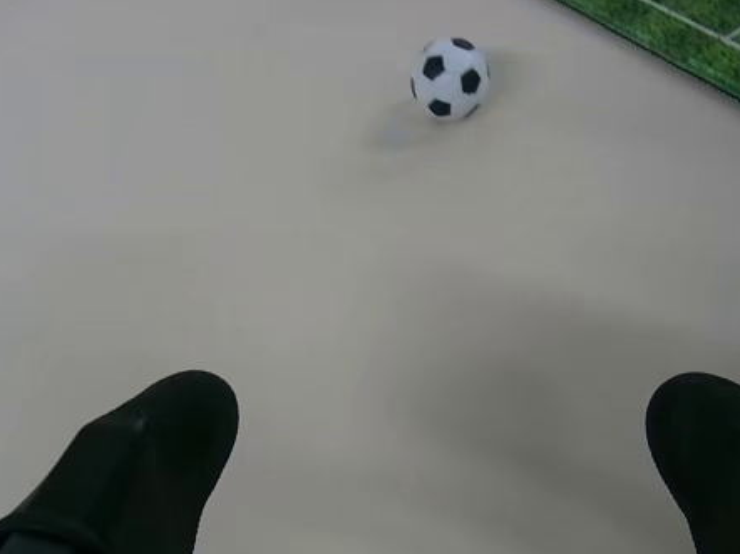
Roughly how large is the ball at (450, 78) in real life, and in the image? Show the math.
Physical size ≈ 2.6 cm
Opposite edges: (423, 50), (478, 106)
Size in the image = √((478 - 423)² + (106 - 50)²) = 78 px
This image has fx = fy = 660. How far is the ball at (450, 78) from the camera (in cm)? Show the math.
Depth = focal length · physical size / size in the image = 660 · 2.6 / 78 = 22.0 cm
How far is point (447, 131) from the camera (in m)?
0.210
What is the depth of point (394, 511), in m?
0.143
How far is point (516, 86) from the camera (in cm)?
21.2
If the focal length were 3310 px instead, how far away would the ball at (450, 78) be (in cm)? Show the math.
Depth = focal length · physical size / size in the image = 3310 · 2.6 / 78 = 110.3 cm
